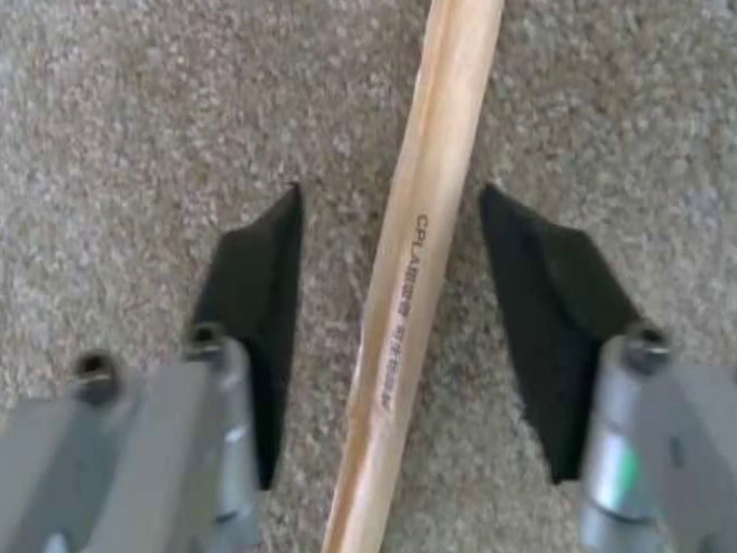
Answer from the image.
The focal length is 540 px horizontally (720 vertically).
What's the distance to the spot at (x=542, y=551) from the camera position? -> 135 mm.
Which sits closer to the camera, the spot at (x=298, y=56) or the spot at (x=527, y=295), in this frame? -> The spot at (x=527, y=295).
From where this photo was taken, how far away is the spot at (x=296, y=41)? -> 156 mm.
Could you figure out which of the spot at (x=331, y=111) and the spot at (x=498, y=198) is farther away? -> The spot at (x=331, y=111).
